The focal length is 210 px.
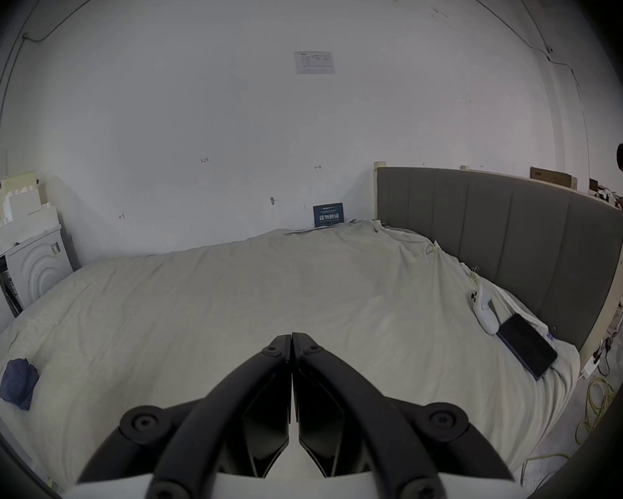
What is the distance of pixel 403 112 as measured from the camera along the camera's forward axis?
1064 millimetres

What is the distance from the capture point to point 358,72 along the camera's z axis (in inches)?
36.56

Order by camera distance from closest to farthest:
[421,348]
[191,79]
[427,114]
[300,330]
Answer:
1. [421,348]
2. [300,330]
3. [191,79]
4. [427,114]

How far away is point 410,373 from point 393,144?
4.065 feet

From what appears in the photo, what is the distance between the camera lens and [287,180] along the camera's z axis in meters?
1.088

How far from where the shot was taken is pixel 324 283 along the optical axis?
58.7cm

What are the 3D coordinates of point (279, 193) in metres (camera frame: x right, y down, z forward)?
(-0.172, -0.305, 1.103)

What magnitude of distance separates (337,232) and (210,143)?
81.6 cm

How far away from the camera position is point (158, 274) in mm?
712

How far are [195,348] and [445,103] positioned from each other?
75.55 inches

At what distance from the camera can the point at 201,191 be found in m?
1.005

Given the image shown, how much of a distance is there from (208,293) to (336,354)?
1.389 feet

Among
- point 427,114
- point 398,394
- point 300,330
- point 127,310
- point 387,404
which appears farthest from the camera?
point 427,114

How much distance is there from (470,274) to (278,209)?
951 millimetres

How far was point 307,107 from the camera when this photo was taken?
96.6 centimetres

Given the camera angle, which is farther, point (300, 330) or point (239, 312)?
point (239, 312)

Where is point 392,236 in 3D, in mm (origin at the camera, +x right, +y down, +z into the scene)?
(323, -49, 801)

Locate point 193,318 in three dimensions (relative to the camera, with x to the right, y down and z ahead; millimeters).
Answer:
(-303, 181, 466)

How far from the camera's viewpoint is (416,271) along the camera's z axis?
571mm

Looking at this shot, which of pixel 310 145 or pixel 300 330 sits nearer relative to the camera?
pixel 300 330

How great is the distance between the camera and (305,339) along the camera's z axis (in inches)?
3.92

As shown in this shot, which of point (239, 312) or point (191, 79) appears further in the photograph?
point (191, 79)

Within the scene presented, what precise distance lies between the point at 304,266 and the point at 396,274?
29.5 cm
